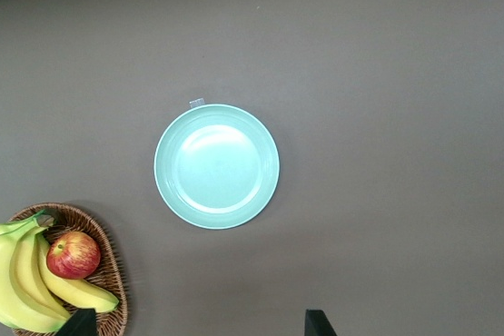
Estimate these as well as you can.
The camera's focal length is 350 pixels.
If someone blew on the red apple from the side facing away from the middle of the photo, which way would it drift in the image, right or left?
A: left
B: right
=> B: right
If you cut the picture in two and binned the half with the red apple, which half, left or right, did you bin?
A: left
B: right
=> A: left
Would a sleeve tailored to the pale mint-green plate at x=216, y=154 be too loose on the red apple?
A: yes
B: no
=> A: yes
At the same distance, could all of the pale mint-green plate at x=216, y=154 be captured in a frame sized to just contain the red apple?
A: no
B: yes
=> A: no
